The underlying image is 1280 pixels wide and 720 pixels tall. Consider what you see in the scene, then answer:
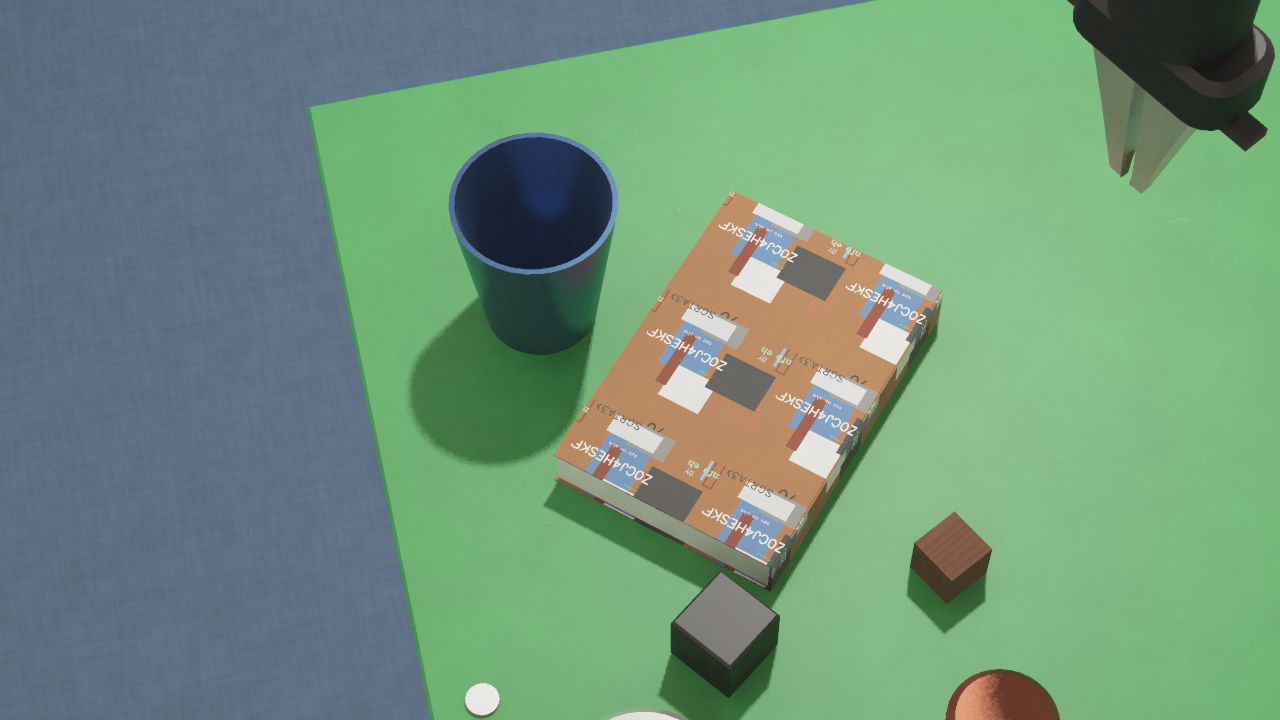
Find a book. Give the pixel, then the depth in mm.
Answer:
(748, 389), 1424 mm

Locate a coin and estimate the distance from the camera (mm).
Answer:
(482, 699), 1364 mm

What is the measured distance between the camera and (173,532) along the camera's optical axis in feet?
7.31

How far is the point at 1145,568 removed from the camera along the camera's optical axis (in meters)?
1.40

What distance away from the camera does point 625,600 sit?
1394 mm

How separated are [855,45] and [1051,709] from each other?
50.5 cm

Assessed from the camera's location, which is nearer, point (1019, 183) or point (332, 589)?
point (1019, 183)

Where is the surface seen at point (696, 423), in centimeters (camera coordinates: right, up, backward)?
(3.0, -3.4, -141.4)

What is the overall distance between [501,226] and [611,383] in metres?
0.11

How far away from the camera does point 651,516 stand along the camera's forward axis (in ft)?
4.61

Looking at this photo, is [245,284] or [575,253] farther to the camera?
[245,284]

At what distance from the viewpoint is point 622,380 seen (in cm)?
142.8

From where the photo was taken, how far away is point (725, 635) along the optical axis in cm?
133.9

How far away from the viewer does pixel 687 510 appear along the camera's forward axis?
1388 millimetres

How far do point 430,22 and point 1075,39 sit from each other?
1038 mm

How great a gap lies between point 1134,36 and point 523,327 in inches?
18.98

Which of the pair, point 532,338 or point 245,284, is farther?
point 245,284

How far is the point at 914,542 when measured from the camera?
4.519ft

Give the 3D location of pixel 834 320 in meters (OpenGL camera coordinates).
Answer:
(0.107, 0.022, -1.446)
